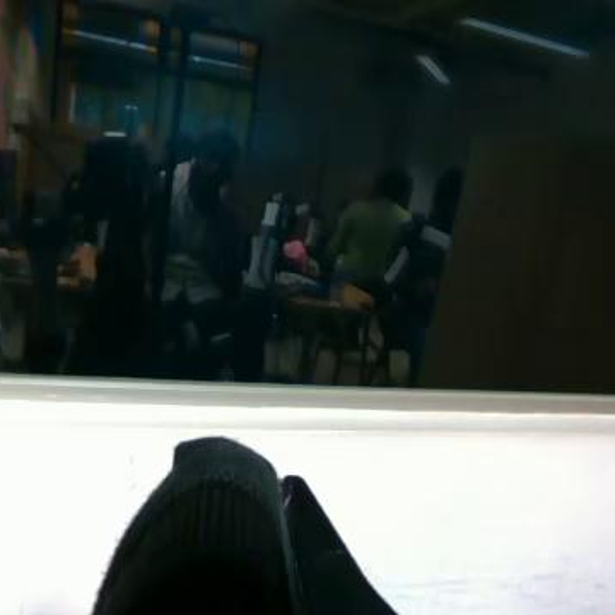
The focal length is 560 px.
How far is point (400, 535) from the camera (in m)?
0.609
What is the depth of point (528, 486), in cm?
64.0
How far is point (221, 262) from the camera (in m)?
0.505
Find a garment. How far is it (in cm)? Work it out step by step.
Position in the image: (373, 219)
Edges: (350, 275), (383, 200)
Size in the image = √((383 - 350)² + (275 - 200)²) = 82 px
Actual size ≈ 7.9 cm
Depth = focal length × actual size / size in the image = 560 × 7.9 / 82 = 54.0 cm
